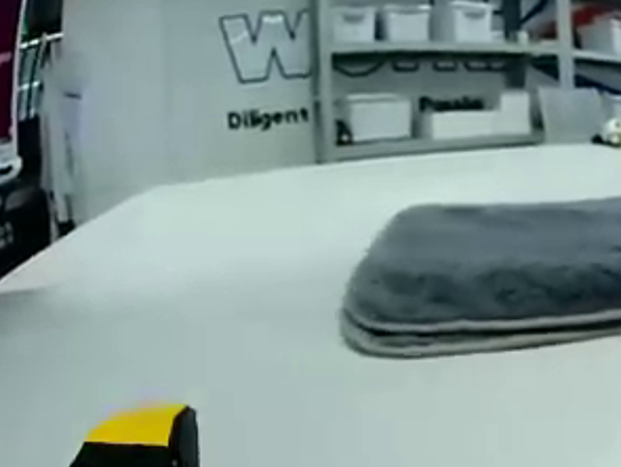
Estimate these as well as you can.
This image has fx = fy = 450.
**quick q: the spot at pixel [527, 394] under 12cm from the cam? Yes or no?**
no

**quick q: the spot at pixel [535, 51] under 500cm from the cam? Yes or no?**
yes

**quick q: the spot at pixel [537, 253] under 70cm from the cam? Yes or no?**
yes

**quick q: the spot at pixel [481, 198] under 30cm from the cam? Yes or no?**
no

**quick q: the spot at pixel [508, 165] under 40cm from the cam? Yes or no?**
no

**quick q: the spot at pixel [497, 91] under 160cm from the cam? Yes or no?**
no

